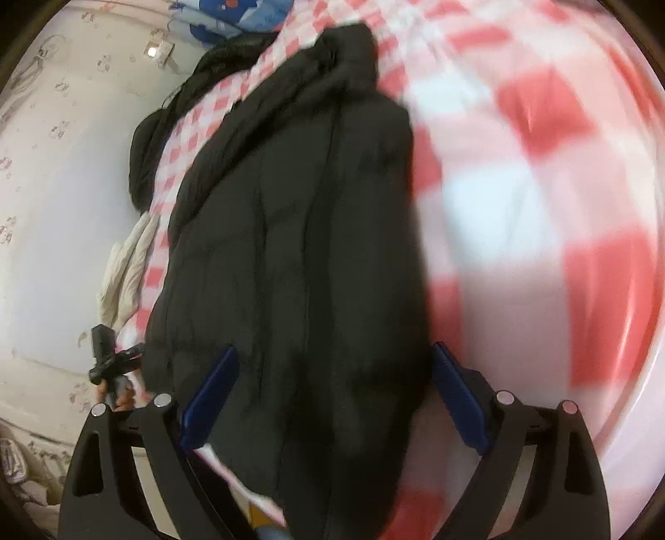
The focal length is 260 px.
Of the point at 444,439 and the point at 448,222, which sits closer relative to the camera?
the point at 444,439

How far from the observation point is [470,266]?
0.104m

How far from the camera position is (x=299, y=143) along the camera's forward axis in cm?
18.6

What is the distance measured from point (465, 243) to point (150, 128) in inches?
41.95

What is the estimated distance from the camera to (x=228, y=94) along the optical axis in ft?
1.918

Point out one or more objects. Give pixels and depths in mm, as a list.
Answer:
- beige cloth [125,266]: 483 mm

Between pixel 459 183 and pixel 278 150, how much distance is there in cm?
15.7

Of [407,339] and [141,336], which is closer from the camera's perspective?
[407,339]

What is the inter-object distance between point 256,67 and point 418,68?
66.3 centimetres

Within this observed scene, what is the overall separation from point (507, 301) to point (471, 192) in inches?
2.25

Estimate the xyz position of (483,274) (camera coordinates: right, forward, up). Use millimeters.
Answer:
(65, 99, 0)

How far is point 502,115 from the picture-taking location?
3.97 inches

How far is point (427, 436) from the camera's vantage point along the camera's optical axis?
0.319ft

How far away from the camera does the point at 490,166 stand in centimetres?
10.5

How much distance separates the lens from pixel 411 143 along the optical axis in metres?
0.142

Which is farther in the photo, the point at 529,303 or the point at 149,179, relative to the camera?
the point at 149,179

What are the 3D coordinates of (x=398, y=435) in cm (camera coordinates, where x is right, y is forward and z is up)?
(2.9, 9.8, -7.4)

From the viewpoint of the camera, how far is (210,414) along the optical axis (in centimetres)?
7.6
